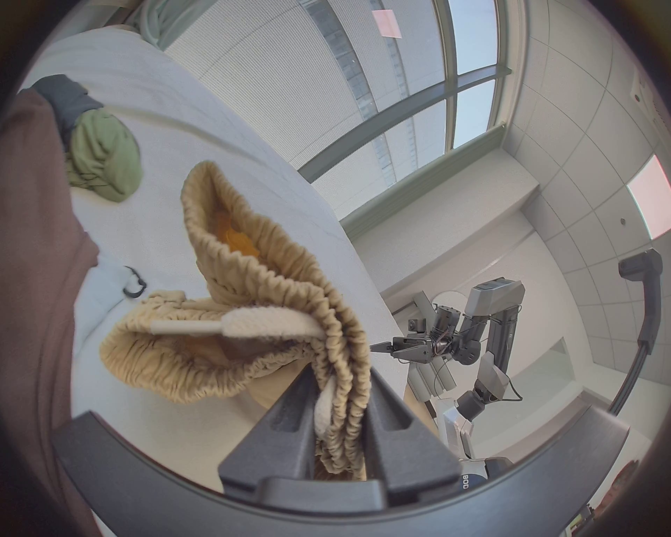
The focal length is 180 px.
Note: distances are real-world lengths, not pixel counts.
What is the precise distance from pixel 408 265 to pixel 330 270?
1718mm

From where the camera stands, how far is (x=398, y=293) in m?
2.655

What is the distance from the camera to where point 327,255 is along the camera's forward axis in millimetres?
657

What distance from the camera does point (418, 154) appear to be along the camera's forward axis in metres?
1.659

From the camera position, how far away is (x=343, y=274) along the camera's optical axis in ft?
2.285

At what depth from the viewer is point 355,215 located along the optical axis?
75.71 inches

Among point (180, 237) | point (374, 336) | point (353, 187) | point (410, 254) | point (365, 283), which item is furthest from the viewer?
point (410, 254)

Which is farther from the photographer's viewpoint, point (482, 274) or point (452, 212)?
point (482, 274)

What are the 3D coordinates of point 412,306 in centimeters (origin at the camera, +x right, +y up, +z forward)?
(115.5, -56.4, 252.9)

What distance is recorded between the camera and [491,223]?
1834mm

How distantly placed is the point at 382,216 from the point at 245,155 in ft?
6.170

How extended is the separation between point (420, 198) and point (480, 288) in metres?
2.109

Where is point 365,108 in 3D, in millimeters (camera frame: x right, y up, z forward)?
(237, 1238, 1102)

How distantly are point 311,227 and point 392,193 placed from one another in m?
1.497

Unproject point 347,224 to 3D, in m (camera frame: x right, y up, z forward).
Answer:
(0.134, 0.489, 1.959)

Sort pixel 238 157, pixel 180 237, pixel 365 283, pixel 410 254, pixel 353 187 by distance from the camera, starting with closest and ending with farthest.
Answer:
pixel 180 237, pixel 238 157, pixel 365 283, pixel 353 187, pixel 410 254

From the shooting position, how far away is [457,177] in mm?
1930

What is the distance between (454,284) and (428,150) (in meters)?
1.876

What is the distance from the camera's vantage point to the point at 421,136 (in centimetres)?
145.3

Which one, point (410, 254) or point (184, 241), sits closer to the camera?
point (184, 241)

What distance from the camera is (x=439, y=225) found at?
1.978 meters

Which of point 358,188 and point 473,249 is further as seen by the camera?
point 473,249

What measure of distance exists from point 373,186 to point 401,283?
121.8cm
